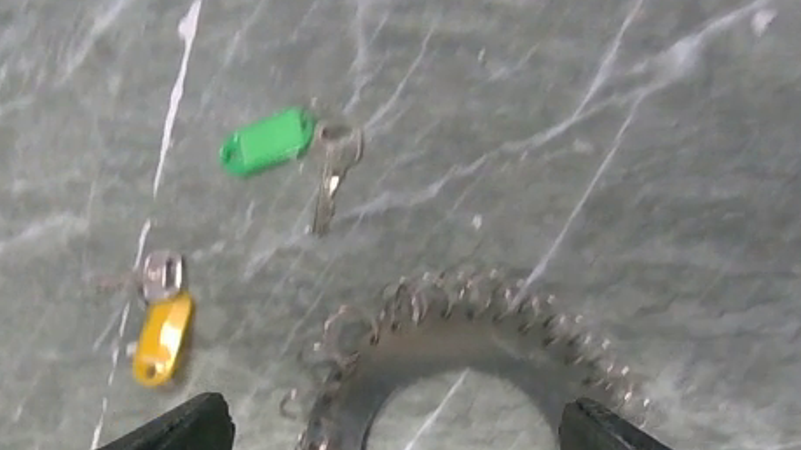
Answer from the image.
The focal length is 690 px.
Input: Zoomed in at the bottom of this image and scrolling up, which of the yellow key seen at column 166, row 328 or the green key seen at column 278, row 138 comes into view first?
Output: The yellow key
Input: For a loop over y counting up from 0 in top-left-origin pixel coordinates, which is reached first, the yellow key seen at column 166, row 328 or the green key seen at column 278, row 138?
Output: The green key
